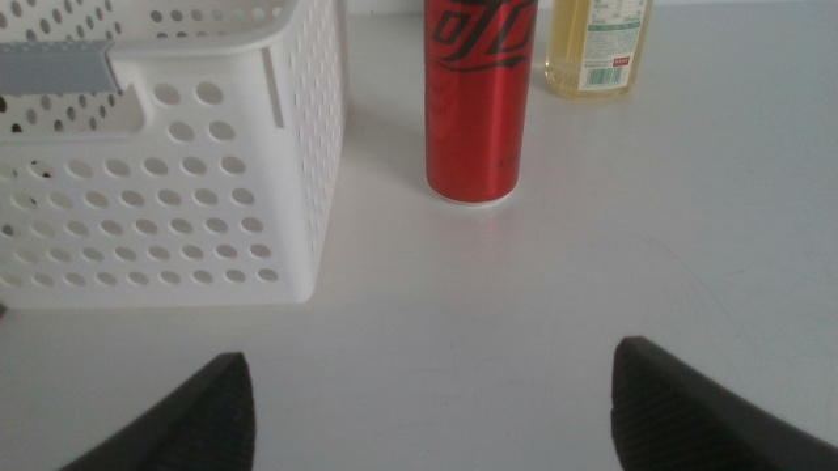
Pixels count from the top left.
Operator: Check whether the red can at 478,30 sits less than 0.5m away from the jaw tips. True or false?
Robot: true
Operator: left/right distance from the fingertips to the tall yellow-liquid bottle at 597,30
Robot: 11.9cm to the right
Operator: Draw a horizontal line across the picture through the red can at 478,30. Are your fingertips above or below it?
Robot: below
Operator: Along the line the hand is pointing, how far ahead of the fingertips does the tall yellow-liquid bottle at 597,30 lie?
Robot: 33.1cm
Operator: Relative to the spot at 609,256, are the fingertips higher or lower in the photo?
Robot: lower
